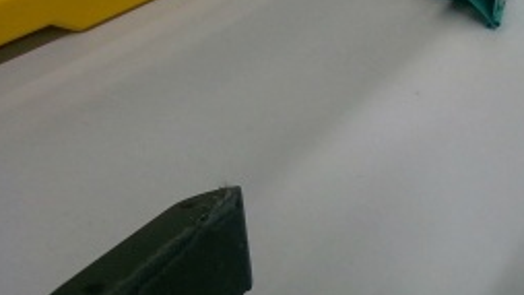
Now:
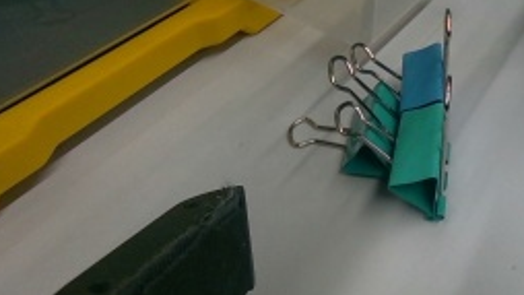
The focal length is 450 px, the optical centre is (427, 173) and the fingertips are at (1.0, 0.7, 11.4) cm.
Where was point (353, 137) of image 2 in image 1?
out of view
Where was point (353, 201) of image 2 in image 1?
[427, 11]
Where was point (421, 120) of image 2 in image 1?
out of view
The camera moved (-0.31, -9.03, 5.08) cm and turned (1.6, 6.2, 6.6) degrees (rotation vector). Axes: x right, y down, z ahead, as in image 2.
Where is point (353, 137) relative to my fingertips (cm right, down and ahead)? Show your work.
In image 1: out of view, so can't triangulate
Depth by eye ≈ 19.5 cm
Right of the camera = (x - centre x) × depth / focal length = (353 - 427) × 19.5 / 450 = -3.2 cm
Down from the camera = (y - centre y) × depth / focal length = (137 - 173) × 19.5 / 450 = -1.6 cm
From the fingertips = (right, down, depth) - fingertips = (-3.2, -1.6, 19.5) - (1.0, 0.7, 11.4) = (-4.2, -2.3, 8.1) cm
Would closing now pinch that exact spot? no
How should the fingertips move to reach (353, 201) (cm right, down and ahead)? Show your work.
In image 1: (427, 11)
Lens distortion: small
Without the rotation = (427, 11) rotated by (-1.6, -6.2, -6.6) degrees = (361, 28)
Disparity in y = 28 - 201 = -173 px
Pixels from centre = 28 - 173 = -145 px
Depth = (focal length × move down - pixels from centre × move ahead) / disparity = (450 × (-9.03) - (-145) × 5.08) / (-173) = (-4063.5 - (-736.6)) / (-173) = -3326.9 / (-173) = 19.2 cm
Right of the camera = (x - centre x) × depth / focal length = (353 - 427) × 19.2 / 450 = -3.2 cm
Down from the camera = (y - centre y) × depth / focal length = (201 - 173) × 19.2 / 450 = 1.2 cm
From the fingertips = (right, down, depth) - fingertips = (-3.2, 1.2, 19.2) - (1.0, 0.7, 11.4) = (-4.2, 0.5, 7.8) cm
Would closing now pinch that exact spot? no
